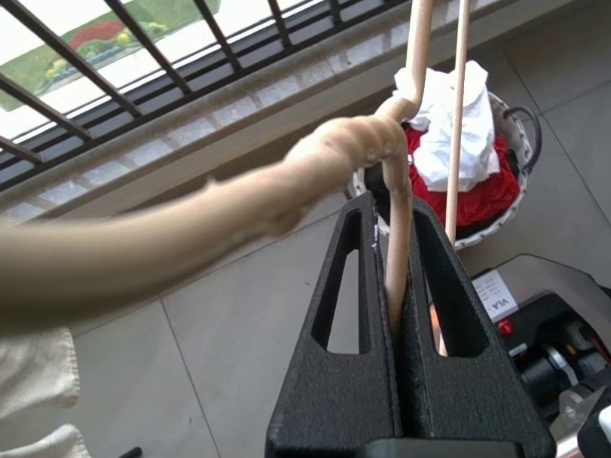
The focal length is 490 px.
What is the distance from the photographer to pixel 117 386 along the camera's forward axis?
3.765 ft

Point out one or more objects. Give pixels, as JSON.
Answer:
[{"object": "hanger", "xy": [394, 254]}]

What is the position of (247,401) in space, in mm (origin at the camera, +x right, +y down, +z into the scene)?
(-130, 392, 1121)

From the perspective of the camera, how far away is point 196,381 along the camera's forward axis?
44.69 inches

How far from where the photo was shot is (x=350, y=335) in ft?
3.69

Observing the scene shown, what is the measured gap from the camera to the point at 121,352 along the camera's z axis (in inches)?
45.52

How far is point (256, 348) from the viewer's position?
1.13m

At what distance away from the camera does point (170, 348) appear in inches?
45.18

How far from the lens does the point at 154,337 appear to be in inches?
45.40

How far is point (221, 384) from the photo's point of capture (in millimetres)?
1130
